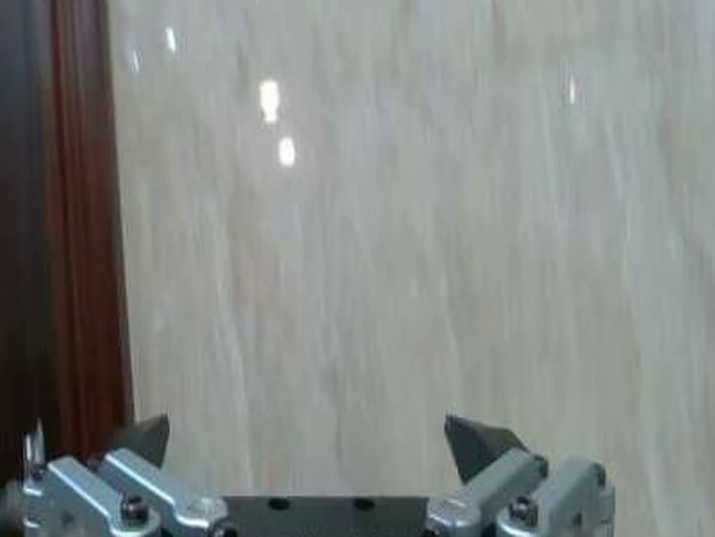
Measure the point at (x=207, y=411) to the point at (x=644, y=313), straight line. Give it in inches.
12.2 inches

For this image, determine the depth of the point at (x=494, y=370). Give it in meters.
0.424 meters

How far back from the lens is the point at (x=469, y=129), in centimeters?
43.2 centimeters

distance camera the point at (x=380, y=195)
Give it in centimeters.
42.4 centimeters

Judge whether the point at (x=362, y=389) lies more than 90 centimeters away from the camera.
no

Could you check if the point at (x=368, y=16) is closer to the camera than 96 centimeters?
yes

